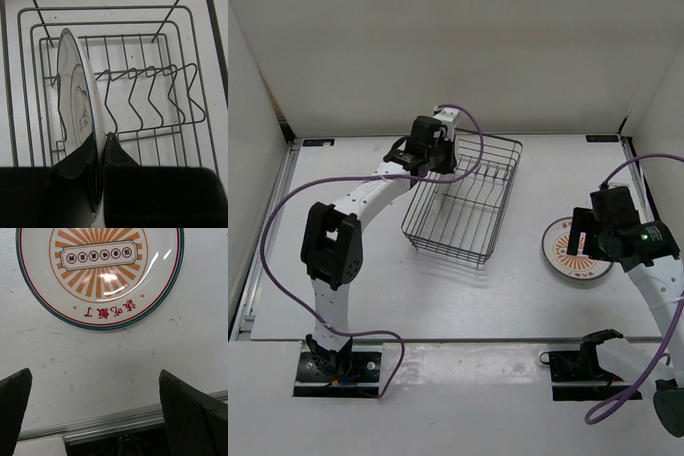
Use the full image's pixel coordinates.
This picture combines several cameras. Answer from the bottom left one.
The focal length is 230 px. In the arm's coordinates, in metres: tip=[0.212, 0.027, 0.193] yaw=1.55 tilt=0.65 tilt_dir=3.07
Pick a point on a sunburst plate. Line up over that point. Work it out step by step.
Sunburst plate: at (100, 263)
Spot straight below the gripper: (95, 329)
Offset right in the picture: about 0.005 m
Offset up in the picture: about 0.088 m
Picture right, in the arm's axes = (cos(yaw), sin(yaw)) = (cos(1.55), sin(1.55)) = (0.021, 1.000)
Picture up, in the arm's axes = (-sin(yaw), cos(yaw)) = (-1.000, 0.021)
Move = offset right * picture right + offset up * picture up = 0.005 * (0.021, 1.000) + 0.088 * (-1.000, 0.021) = (-0.088, 0.007) m
Goal = tip + move = (0.212, 0.027) + (-0.088, 0.007) = (0.124, 0.034) m
Distance to move = sqrt((-0.088)^2 + 0.007^2) = 0.088 m
Lined up already (within 0.02 m)? 0.088 >= 0.02, so no
